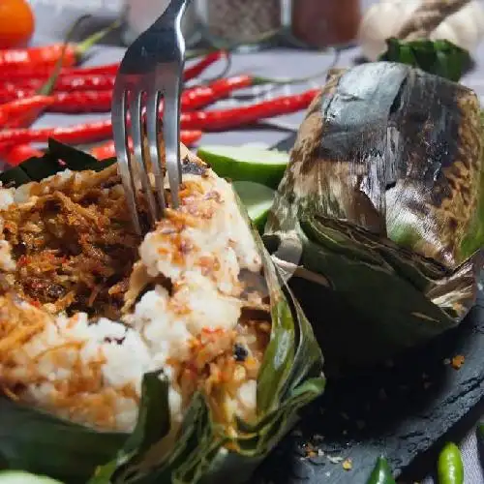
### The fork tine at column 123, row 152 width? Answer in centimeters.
0.4 cm

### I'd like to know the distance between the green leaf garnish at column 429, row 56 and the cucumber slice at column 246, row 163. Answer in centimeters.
12.7 cm

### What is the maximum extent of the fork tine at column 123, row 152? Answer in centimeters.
4.9 cm

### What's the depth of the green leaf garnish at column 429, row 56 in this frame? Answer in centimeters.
59.7 cm

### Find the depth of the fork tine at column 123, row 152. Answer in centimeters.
42.6 cm

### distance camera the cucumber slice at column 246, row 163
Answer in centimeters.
52.0 cm

